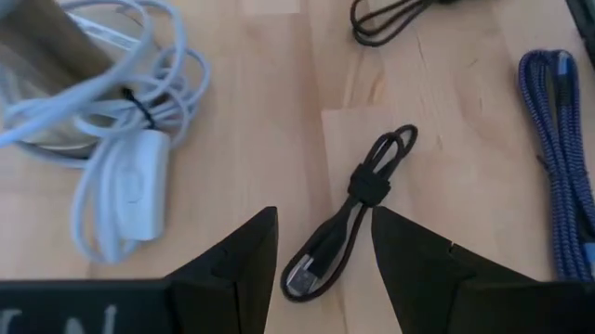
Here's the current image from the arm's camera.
Input: From this vantage point, how far off is the surface at (170, 94)? (Unit: inches)
Output: approximately 6.3 in
Input: Camera-to-surface at (504, 122) range? (Unit: inches)
Output: approximately 7.7 in
Input: Depth reading at the surface at (385, 262)? (Unit: inches)
Output: approximately 3.7 in
Input: Order the surface at (119, 252) and the surface at (252, 138) by distance to the camera: which is closest?
Output: the surface at (119, 252)
Input: I'd like the distance from the camera to the surface at (429, 53). (Unit: inches)
Output: approximately 8.3 in
